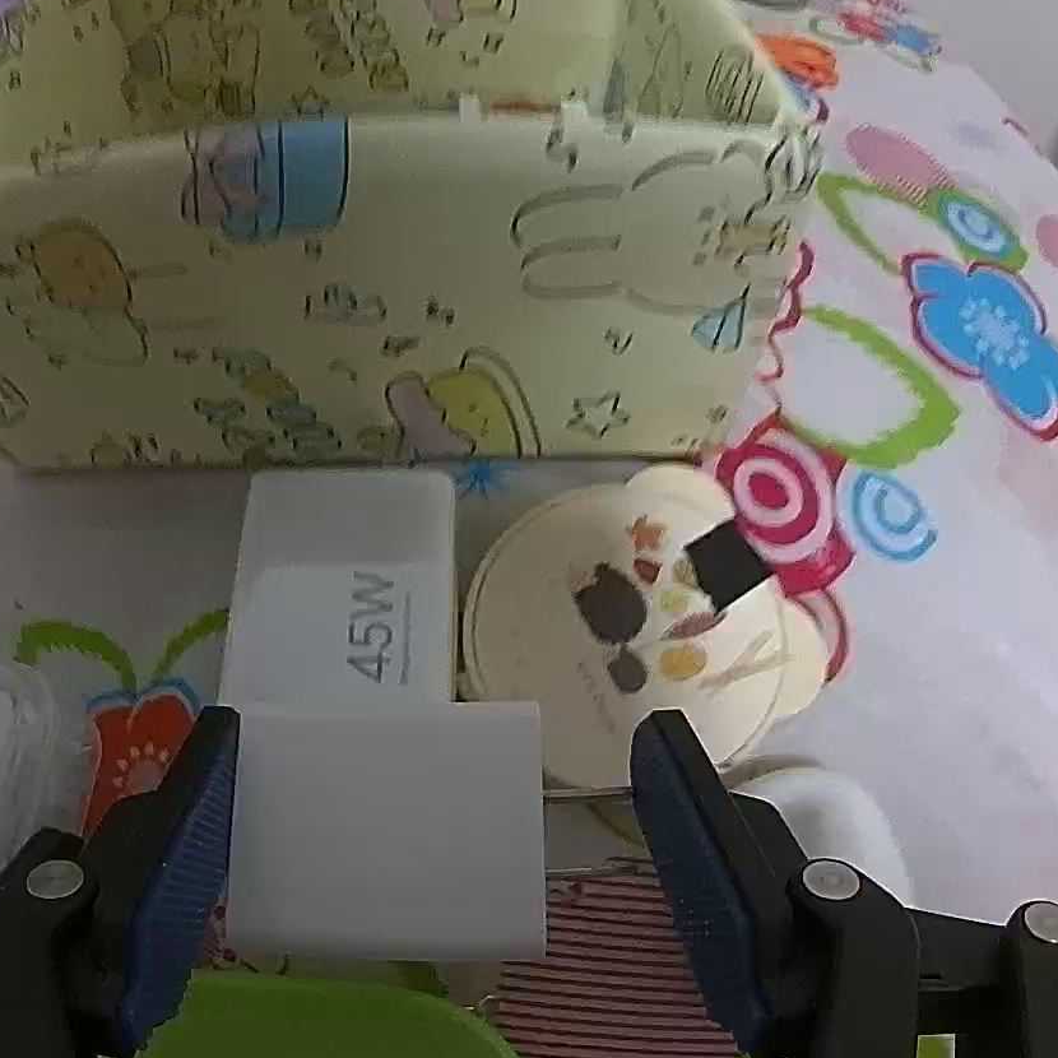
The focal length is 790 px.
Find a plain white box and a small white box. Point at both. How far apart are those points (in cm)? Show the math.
Plain white box: at (388, 835), depth ~ 10.4 cm
Small white box: at (346, 558), depth ~ 16.0 cm
Gap in the image plane ~ 3.8 cm
Depth gap = 16.0 - 10.4 = 5.6 cm
Straight-line distance = sqrt(gap in the image plane**2 + depth gap**2) = sqrt(3.8**2 + 5.6**2) = 6.8 cm
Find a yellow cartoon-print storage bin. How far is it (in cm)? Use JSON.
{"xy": [360, 180], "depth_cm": 11.7}
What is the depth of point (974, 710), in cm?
16.1
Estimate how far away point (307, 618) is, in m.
0.154
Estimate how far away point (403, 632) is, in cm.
15.2
